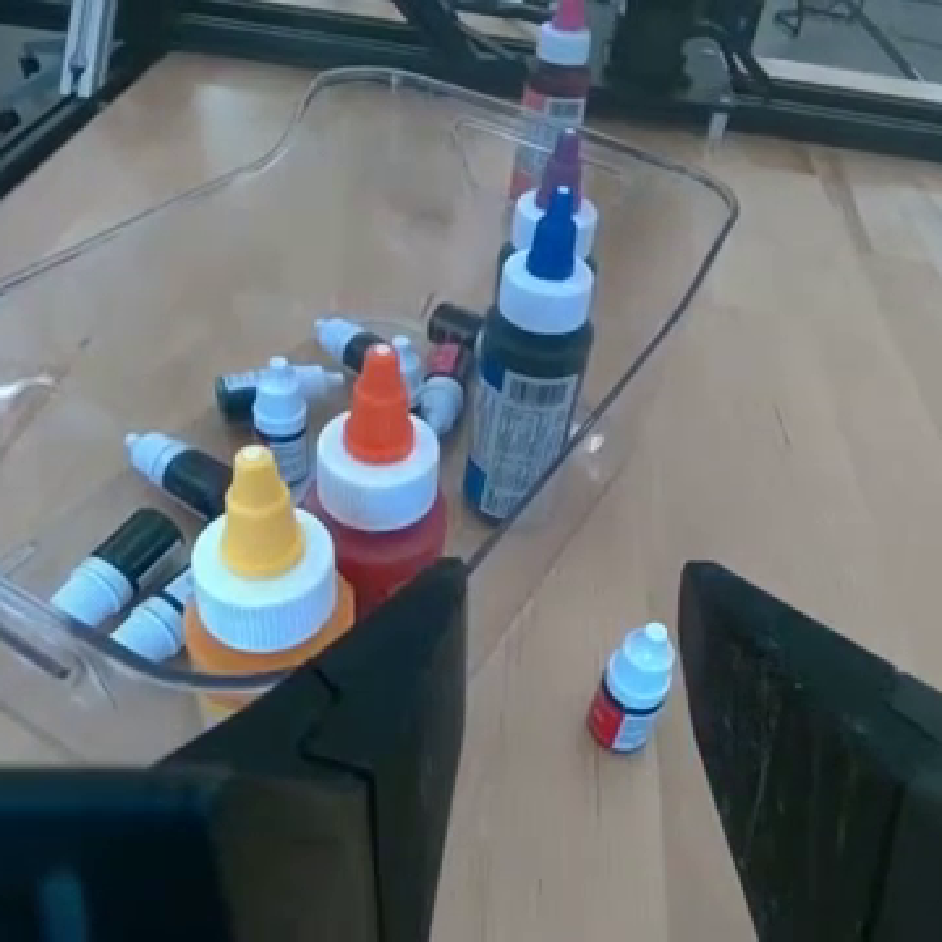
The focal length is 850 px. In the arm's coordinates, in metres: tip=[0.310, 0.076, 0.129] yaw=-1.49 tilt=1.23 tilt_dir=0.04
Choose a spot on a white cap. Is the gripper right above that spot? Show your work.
White cap: pixel (631, 694)
Where the gripper would land: below the image
Error right in the image ~ 0.035 m
Error up in the image ~ 0.065 m
Image right, in the arm's axes = (cos(yaw), sin(yaw)) = (cos(-1.49), sin(-1.49)) = (0.081, -0.997)
Image up, in the arm's axes = (-sin(yaw), cos(yaw)) = (0.997, 0.081)
Move = error right * image right + error up * image up = 0.035 * (0.081, -0.997) + 0.065 * (0.997, 0.081) = (0.068, -0.030) m
New position = tip + move = (0.310, 0.076) + (0.068, -0.030) = (0.378, 0.046) m
Distance to move = sqrt(0.068**2 + (-0.030)**2) = 0.074 m
Lined up (within 0.02 m)? 0.074 >= 0.02, so no
